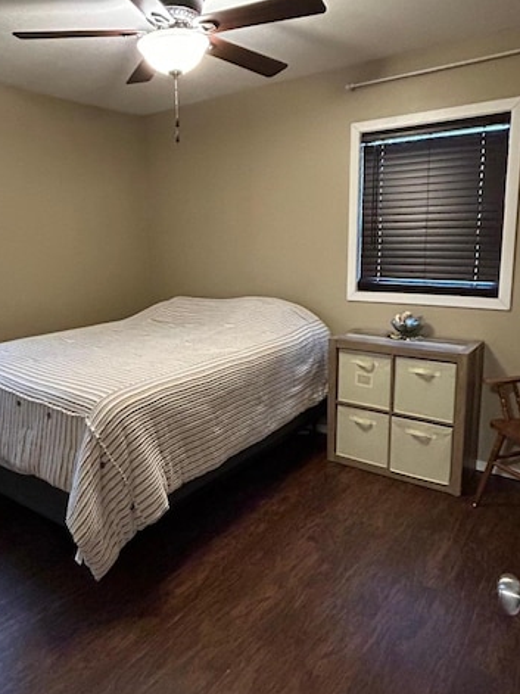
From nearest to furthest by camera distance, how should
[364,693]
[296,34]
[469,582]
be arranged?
[364,693] → [469,582] → [296,34]

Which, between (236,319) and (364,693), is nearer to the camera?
(364,693)

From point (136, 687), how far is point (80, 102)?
3.56 meters

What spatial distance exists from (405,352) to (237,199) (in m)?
1.72

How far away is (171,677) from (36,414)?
1112 millimetres

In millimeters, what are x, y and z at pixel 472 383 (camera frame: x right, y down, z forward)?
(1134, 188, 2893)

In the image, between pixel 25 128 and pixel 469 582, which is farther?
pixel 25 128

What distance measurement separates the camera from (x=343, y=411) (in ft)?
10.3

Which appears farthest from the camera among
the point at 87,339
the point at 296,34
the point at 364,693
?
the point at 87,339

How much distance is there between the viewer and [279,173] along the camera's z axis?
3526 mm

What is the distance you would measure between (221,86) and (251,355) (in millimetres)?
1949

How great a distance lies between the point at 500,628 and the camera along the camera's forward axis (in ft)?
6.44

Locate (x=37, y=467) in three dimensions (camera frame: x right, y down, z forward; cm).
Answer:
(-95, 50, 210)

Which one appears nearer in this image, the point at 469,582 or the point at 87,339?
the point at 469,582

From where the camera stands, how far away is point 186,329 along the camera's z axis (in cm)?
332

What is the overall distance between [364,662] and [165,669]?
2.18ft

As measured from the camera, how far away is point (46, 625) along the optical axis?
1.88 meters

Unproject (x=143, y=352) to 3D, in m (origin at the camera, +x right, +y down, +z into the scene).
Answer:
(-0.64, 0.02, 2.71)

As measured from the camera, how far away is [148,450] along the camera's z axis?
205cm

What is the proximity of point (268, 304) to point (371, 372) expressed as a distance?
34.1 inches

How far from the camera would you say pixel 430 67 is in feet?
9.50

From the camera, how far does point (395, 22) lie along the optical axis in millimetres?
2522

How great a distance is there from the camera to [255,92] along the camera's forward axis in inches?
137
